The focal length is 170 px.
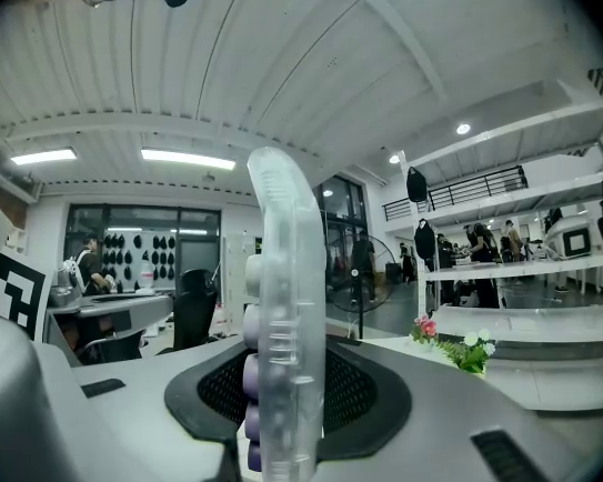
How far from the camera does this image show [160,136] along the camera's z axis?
158.9 cm

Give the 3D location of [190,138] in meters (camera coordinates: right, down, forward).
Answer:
(-1.448, -1.401, 1.796)

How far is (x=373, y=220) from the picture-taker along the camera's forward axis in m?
7.101

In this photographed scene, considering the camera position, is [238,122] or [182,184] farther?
[182,184]

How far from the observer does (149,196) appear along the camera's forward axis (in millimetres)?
2628

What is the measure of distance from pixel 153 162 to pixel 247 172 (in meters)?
1.624

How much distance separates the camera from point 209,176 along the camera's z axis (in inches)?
85.25

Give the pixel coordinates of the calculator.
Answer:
[284,331]

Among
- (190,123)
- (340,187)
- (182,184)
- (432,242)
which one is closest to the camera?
(432,242)

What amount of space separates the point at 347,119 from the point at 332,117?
18.9 centimetres

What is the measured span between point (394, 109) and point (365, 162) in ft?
17.613

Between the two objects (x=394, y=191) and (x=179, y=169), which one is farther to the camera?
(x=394, y=191)

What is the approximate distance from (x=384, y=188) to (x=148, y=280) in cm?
945.1

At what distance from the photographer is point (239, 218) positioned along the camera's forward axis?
12.302 ft

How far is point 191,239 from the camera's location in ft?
10.629

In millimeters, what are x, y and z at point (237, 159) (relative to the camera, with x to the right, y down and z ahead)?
(-1019, -1333, 2471)

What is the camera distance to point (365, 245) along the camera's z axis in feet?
5.306

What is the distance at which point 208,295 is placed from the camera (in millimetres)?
980
